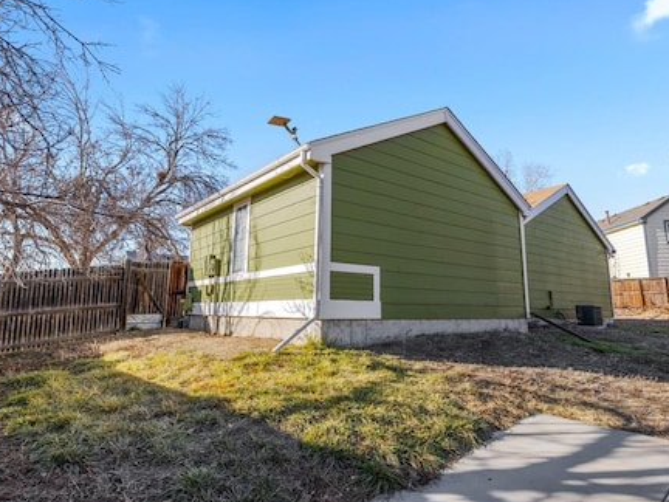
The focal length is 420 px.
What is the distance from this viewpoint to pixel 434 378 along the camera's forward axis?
15.4 ft

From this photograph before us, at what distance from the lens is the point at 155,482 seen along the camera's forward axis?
2609mm

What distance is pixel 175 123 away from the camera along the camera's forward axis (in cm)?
1869

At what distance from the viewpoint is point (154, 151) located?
18052mm

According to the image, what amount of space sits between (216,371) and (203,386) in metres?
0.61

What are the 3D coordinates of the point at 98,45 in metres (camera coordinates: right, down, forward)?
(-1.79, -1.57, 3.25)

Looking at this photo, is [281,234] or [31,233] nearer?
[31,233]

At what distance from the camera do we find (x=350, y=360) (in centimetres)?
542

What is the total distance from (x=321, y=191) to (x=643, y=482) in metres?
5.05

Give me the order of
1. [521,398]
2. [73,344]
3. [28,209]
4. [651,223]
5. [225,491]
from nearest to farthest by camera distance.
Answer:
1. [225,491]
2. [28,209]
3. [521,398]
4. [73,344]
5. [651,223]

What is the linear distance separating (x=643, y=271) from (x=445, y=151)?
21.8m

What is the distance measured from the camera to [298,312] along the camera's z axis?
6.91 metres

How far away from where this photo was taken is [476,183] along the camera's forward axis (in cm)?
919

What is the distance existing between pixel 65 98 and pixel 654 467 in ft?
16.6

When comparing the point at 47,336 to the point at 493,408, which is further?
the point at 47,336

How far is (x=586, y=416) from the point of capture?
3941mm

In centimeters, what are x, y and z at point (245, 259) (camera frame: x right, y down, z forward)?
(-182, 16, 888)

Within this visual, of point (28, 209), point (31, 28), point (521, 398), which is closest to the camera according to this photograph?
point (31, 28)

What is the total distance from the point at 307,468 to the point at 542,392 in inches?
119

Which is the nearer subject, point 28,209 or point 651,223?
point 28,209

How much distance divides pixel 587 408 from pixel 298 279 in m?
4.32

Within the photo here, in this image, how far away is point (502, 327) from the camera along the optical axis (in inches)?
356

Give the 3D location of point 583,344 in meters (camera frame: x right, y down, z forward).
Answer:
(4.77, 1.78, 7.99)
